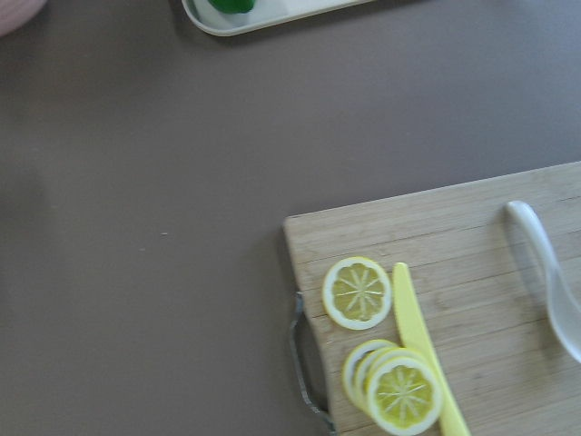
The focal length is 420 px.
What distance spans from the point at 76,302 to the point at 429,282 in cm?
29.3

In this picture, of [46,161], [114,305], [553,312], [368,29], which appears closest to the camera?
[553,312]

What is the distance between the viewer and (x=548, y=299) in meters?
0.33

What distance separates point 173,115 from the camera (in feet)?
1.29

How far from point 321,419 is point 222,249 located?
0.524 ft

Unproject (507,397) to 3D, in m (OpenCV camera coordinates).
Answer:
(0.164, 0.134, 0.319)

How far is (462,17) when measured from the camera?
16.45 inches

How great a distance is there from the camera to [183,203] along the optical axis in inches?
14.75

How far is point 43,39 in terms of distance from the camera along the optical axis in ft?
1.35

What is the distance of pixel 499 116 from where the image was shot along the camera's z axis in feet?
1.30

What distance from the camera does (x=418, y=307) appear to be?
12.84 inches

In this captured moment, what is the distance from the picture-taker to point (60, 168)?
382 mm

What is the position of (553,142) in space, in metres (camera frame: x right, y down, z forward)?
(0.243, -0.072, 0.389)

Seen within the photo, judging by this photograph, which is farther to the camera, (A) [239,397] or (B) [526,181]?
(B) [526,181]

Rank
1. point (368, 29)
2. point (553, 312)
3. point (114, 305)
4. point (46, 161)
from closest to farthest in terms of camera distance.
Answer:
point (553, 312)
point (114, 305)
point (46, 161)
point (368, 29)

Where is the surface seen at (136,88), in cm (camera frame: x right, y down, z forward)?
(-14.6, -12.5, 40.0)

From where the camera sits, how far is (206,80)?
0.40 meters

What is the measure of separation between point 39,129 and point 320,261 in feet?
0.94

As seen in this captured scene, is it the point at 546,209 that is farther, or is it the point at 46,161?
the point at 46,161

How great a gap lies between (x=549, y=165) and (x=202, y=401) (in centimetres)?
36.6

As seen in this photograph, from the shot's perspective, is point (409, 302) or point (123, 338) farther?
point (123, 338)

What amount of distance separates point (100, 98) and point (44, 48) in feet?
0.27

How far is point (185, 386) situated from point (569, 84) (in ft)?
1.46
